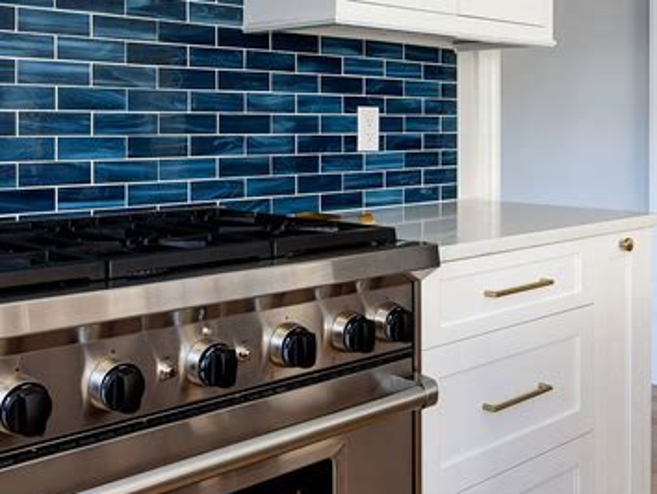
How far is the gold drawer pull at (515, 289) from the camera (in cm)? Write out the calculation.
Edges: (484, 296), (554, 280)
Physical span: about 15.4 cm
Apparent span = sqrt((554 - 484)^2 + (296 - 280)^2) = 72 px
Focal length: about 910 px
Depth = focal length * physical span / apparent span = 910 * 15.4 / 72 = 194.6 cm
